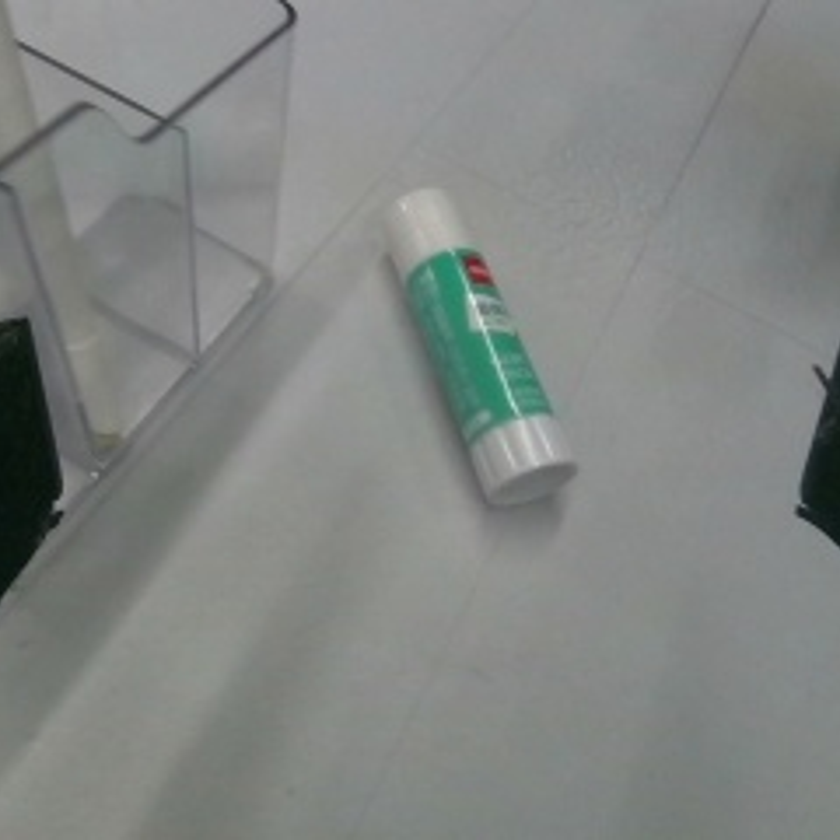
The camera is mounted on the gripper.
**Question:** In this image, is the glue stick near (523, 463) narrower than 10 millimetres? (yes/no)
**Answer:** no

